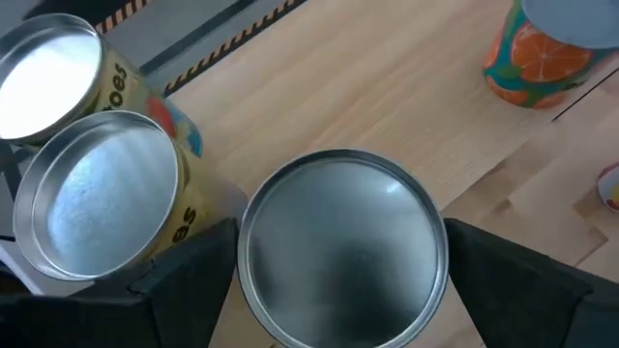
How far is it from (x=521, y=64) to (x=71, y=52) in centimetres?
23.8

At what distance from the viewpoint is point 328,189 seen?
0.10m

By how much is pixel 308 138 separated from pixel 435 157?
8.7 centimetres

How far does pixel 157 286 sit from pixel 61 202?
0.292 ft

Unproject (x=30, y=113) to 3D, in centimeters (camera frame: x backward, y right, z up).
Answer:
(-13.6, -12.3, 2.8)

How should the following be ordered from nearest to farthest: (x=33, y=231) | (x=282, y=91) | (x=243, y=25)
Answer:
(x=33, y=231) < (x=282, y=91) < (x=243, y=25)

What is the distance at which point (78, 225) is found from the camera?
115 mm

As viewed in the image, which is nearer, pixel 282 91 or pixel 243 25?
pixel 282 91

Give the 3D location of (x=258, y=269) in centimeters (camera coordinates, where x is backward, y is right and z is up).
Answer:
(-9.8, -1.7, -2.9)

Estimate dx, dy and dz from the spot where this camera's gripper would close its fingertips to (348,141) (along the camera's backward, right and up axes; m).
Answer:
(-0.108, 0.015, 0.044)

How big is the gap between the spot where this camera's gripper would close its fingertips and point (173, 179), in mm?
66

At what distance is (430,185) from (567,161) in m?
0.24

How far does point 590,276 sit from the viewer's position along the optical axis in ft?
0.21

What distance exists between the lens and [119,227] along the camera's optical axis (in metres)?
0.11

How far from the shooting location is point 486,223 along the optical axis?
0.33 metres

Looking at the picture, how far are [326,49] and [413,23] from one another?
0.07 m

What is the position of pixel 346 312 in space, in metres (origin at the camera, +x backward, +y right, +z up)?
(-0.092, 0.010, -0.040)

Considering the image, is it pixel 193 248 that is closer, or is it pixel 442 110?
pixel 193 248

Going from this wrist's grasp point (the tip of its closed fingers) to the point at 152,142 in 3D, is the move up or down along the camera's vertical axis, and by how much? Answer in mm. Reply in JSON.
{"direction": "up", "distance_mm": 33}

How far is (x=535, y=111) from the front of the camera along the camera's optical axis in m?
0.20

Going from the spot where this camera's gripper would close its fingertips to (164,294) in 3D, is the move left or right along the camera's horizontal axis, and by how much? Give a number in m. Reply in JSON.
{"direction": "left", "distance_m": 0.040}

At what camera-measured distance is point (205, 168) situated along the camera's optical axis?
153mm

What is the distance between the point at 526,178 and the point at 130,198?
370mm

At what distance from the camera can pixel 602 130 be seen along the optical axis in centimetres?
34.0

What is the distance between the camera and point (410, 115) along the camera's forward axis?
217 mm

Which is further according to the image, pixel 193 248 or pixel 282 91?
pixel 282 91

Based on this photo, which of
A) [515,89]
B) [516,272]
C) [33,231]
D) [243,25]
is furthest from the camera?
[243,25]
